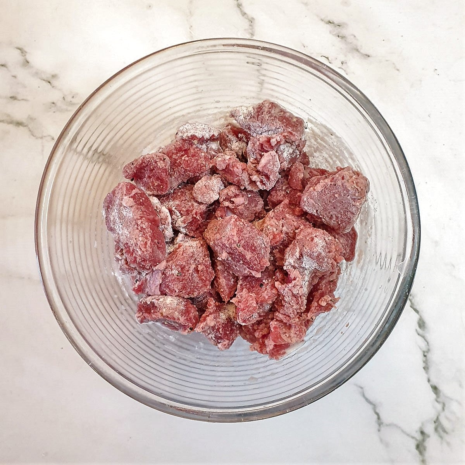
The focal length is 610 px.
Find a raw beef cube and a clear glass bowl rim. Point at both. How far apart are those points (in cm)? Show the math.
Raw beef cube: pixel (306, 267), depth ≈ 34.3 cm
Clear glass bowl rim: pixel (352, 364), depth ≈ 36.9 cm
Difference in the image plane ≈ 6.8 cm
Depth difference = 36.9 - 34.3 = 2.6 cm
Distance = √(difference in the image plane² + depth difference²) = √(6.8² + 2.6²) = 7.3 cm
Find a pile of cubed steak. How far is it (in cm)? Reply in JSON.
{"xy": [235, 230], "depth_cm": 34.0}
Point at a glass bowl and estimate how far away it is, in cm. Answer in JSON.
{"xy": [152, 125], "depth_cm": 40.4}
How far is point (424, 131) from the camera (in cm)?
42.8
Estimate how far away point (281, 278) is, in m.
0.35
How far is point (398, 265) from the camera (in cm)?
37.7
